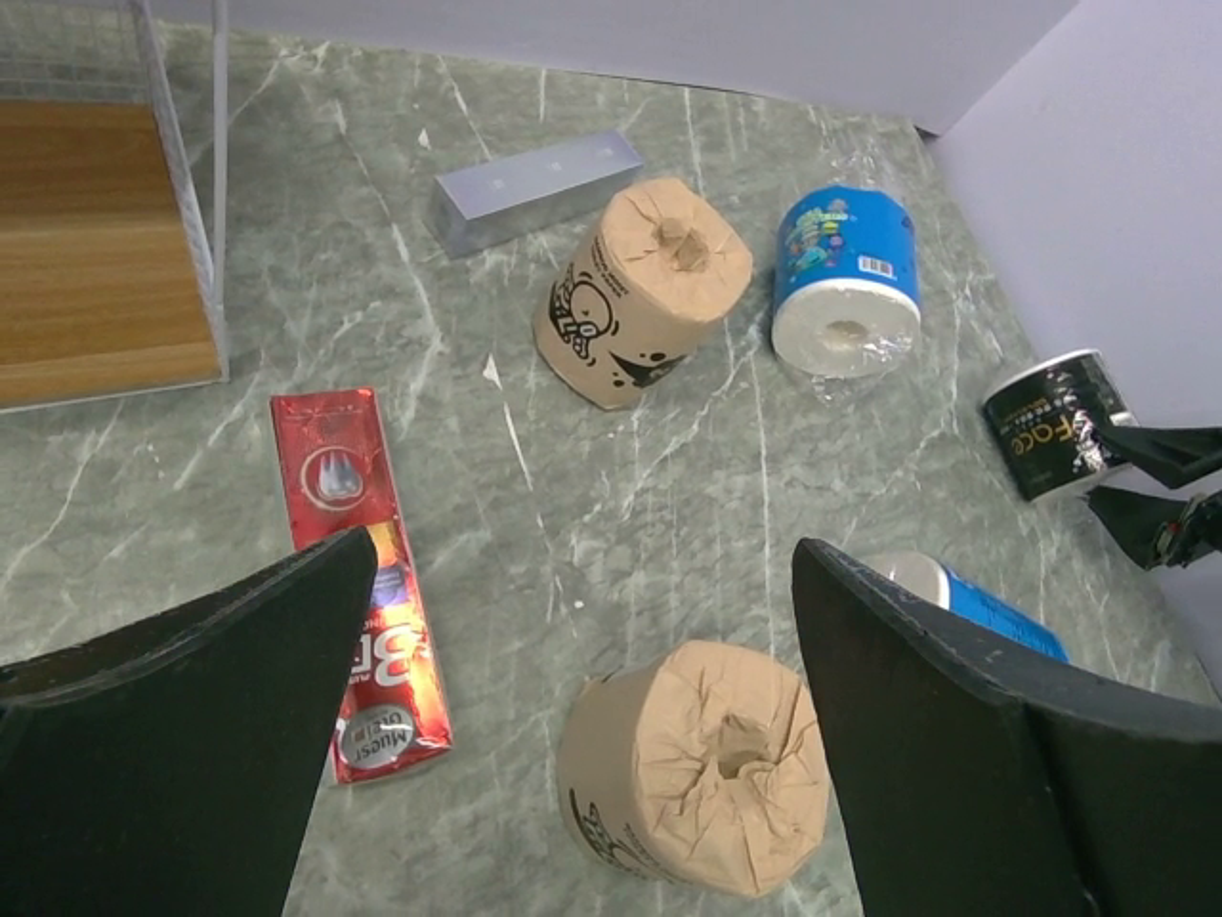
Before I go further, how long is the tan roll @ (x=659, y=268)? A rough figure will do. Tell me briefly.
It's 14 cm long.
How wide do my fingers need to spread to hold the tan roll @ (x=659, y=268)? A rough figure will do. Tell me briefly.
About 9 cm, judging by the image.
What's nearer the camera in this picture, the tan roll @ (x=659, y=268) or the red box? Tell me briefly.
It's the red box.
